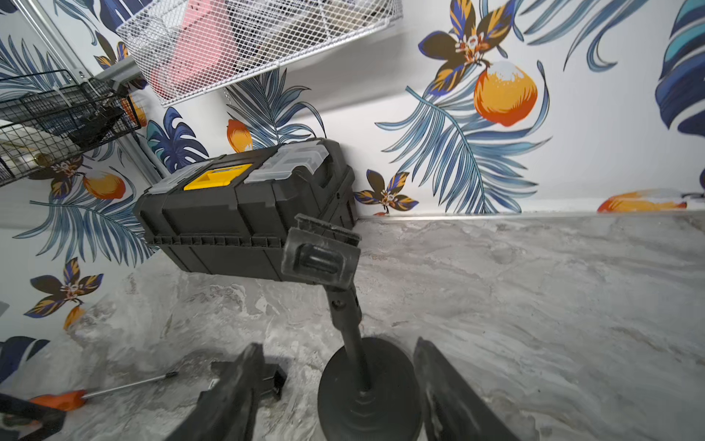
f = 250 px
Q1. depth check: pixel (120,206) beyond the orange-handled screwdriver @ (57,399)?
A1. Yes

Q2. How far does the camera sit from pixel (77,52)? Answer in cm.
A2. 59.0 cm

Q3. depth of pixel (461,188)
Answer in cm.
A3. 45.9 cm

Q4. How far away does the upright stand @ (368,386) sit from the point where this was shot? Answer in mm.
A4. 266 mm

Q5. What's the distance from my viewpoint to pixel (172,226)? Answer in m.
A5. 0.461 m

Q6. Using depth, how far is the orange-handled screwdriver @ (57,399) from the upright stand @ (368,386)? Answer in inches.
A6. 18.4 in

